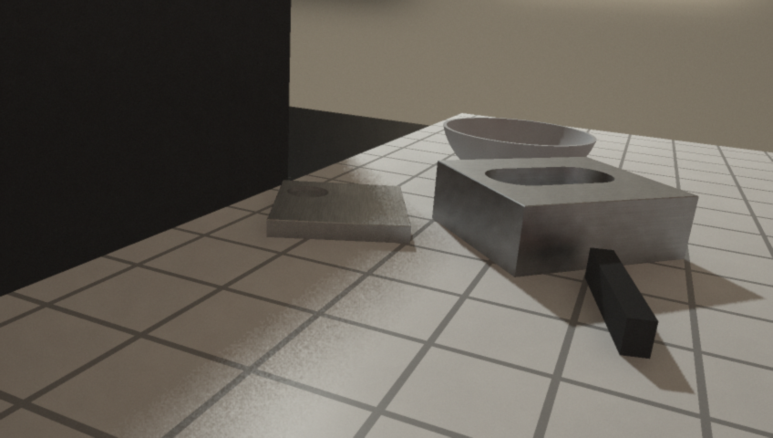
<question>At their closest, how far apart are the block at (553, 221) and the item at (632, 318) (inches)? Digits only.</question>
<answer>0.4</answer>
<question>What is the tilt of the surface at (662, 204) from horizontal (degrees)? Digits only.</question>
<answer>90</answer>
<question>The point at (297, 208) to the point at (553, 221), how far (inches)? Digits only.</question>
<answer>6.2</answer>
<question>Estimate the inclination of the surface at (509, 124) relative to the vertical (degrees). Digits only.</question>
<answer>20</answer>
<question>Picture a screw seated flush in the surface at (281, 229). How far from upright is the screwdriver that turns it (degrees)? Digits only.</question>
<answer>90</answer>
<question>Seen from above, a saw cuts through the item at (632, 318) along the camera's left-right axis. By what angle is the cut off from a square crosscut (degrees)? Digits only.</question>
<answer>6</answer>
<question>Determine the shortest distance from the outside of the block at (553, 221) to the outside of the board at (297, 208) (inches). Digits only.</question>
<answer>0.8</answer>
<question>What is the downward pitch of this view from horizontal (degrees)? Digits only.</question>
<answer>18</answer>
